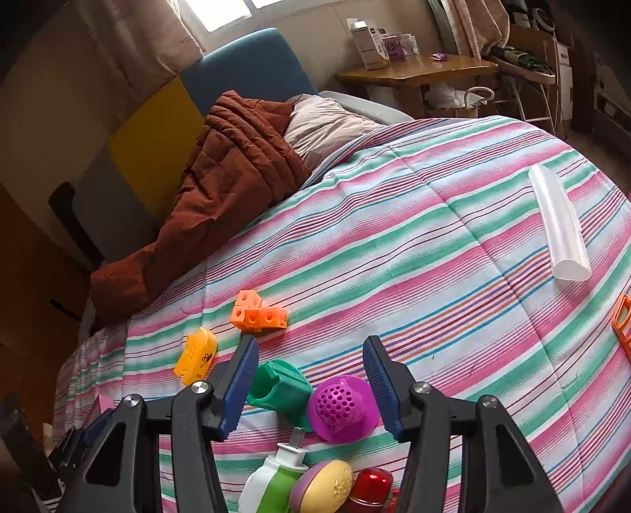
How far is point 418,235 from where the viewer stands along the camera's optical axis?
22.8cm

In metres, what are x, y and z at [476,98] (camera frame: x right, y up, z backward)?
(0.609, 0.648, -0.544)

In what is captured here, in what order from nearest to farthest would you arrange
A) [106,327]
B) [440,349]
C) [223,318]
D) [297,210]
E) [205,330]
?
[440,349]
[205,330]
[223,318]
[297,210]
[106,327]

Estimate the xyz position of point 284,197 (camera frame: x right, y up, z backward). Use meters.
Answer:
(-0.041, 0.124, -0.368)

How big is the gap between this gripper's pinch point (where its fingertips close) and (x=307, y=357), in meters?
0.09

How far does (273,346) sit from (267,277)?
0.09 metres

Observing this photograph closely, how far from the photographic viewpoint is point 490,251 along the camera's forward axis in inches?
7.37

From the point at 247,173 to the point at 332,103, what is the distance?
32.8 centimetres

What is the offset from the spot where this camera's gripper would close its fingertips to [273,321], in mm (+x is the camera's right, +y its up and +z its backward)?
(-36, -6, -97)

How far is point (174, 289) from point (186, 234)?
96mm

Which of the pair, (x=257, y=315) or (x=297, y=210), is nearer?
(x=257, y=315)

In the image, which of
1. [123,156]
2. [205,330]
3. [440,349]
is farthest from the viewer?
[123,156]

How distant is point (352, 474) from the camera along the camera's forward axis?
134mm

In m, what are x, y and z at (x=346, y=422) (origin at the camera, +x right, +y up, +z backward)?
(0.023, -0.095, -0.136)

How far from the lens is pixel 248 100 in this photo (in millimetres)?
443

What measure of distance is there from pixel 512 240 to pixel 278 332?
26.0cm

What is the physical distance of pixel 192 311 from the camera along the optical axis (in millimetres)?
307

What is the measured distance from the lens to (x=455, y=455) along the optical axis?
0.376 ft

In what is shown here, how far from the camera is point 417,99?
554mm

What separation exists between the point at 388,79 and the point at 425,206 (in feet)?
1.94

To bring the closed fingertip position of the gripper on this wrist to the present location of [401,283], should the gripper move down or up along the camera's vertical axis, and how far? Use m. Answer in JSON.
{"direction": "up", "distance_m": 0.030}

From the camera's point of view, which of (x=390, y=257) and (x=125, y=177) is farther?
(x=125, y=177)

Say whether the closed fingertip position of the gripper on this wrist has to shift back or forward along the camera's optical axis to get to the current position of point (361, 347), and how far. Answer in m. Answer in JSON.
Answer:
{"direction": "forward", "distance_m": 0.067}

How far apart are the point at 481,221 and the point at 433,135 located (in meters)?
0.20

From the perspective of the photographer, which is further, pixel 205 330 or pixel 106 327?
pixel 106 327

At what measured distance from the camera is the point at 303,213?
31.2cm

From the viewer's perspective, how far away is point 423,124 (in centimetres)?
33.6
